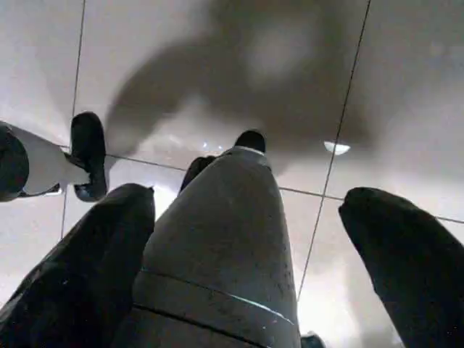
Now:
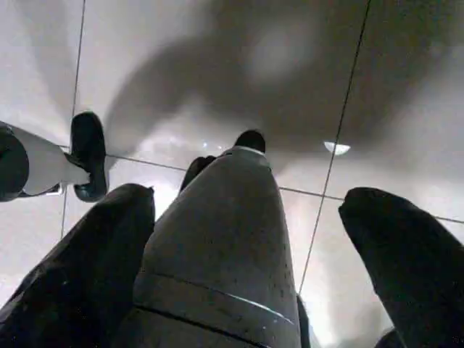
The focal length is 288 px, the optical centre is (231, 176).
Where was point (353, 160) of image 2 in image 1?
[353, 160]
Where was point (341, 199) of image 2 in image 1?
[341, 199]
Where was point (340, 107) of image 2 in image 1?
[340, 108]
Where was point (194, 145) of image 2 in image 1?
[194, 145]
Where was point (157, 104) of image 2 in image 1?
[157, 104]
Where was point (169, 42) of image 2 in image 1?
[169, 42]
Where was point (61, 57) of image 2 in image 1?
[61, 57]
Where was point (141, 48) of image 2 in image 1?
[141, 48]
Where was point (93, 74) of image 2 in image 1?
[94, 74]
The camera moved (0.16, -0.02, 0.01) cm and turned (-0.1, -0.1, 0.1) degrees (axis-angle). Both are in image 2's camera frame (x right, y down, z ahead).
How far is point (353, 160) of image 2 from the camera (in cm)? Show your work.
Match in image 1: (353, 160)
Lens distortion: small
Corrected for the turn = (353, 160) rotated by (0.1, 0.1, -0.1) degrees = (354, 159)
Shift in x = 354 - 353 = 1 px, too small to triangulate
Depth ≈ 55.2 cm
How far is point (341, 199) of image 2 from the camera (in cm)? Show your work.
Match in image 1: (341, 199)
Lens distortion: small
Corrected for the turn = (341, 199) rotated by (0.1, 0.1, -0.1) degrees = (342, 198)
Shift in x = 342 - 341 = 1 px, too small to triangulate
Depth ≈ 57.1 cm
